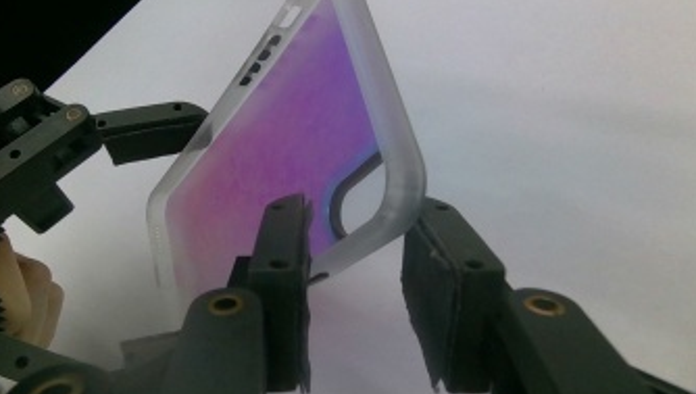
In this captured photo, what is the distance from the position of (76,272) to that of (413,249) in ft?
0.91

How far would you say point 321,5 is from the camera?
0.399 feet

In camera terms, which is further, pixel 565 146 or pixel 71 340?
pixel 71 340

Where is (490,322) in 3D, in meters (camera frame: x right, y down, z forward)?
(0.023, 0.020, 0.074)

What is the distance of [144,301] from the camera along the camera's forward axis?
25.7cm

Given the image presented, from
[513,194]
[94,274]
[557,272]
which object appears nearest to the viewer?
[557,272]

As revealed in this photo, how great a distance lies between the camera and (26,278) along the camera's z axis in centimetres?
16.9

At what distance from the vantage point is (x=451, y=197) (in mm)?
229

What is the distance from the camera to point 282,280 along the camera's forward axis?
73 millimetres

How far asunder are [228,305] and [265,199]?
73 mm

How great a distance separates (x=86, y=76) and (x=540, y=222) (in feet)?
1.41

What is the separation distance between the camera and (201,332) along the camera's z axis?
0.205 feet

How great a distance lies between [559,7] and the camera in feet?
0.89

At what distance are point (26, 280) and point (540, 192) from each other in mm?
223

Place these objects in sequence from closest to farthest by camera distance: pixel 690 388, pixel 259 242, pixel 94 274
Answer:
pixel 259 242 < pixel 690 388 < pixel 94 274

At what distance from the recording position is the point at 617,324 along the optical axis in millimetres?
178

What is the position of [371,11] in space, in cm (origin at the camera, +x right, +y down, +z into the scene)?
(1.7, -13.3, 32.9)

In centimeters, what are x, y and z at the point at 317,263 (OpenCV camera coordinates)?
(-0.7, 1.4, 9.8)

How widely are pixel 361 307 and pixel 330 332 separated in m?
0.02

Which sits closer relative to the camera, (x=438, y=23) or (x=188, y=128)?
(x=188, y=128)

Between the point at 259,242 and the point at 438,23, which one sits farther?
the point at 438,23

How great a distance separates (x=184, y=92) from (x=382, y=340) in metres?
0.26

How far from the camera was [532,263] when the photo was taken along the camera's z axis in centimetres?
20.0
